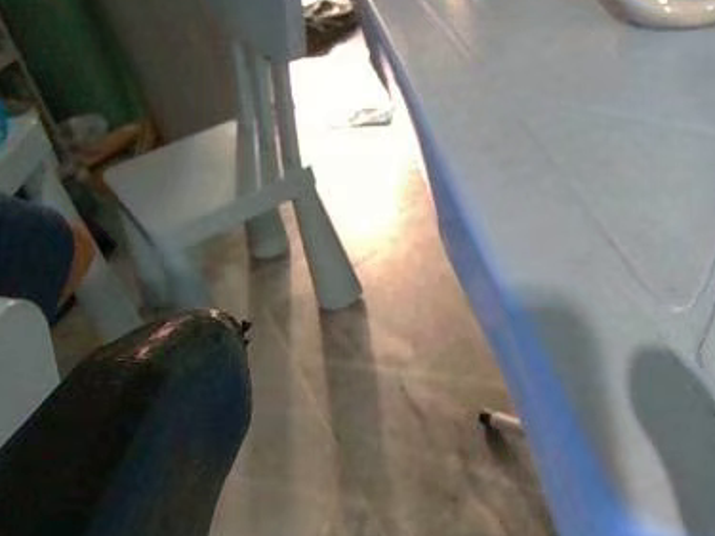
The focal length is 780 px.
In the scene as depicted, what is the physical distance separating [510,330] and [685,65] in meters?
0.160

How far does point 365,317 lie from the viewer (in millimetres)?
1318

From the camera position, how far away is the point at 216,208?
1144mm

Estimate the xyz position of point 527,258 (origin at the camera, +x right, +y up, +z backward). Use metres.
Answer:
(0.045, 0.002, -0.202)

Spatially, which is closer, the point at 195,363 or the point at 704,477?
the point at 195,363

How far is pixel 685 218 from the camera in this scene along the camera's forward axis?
0.203m

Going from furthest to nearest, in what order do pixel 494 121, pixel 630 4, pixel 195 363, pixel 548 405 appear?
pixel 630 4, pixel 494 121, pixel 548 405, pixel 195 363

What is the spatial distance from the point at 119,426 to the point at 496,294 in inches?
5.55

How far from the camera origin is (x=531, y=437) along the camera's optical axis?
18.1 cm

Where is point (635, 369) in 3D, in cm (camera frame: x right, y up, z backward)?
(6.0, -2.2, -15.9)

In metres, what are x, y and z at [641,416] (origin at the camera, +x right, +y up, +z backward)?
(0.057, -0.030, -0.148)

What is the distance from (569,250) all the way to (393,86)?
17.9cm

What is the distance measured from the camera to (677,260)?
18.8 centimetres

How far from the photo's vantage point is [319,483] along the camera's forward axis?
105.8cm

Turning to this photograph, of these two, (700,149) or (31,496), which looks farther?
(700,149)

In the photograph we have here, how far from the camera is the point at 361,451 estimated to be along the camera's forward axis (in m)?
1.088

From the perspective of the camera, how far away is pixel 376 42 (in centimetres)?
40.9

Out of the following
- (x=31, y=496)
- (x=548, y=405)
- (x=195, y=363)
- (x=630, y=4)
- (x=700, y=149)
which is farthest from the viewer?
(x=630, y=4)

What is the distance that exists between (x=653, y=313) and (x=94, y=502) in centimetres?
14.1

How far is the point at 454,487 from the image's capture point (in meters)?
1.006

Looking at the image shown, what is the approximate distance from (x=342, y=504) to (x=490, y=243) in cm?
87.4

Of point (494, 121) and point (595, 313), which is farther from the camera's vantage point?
point (494, 121)

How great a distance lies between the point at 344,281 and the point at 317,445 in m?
0.329
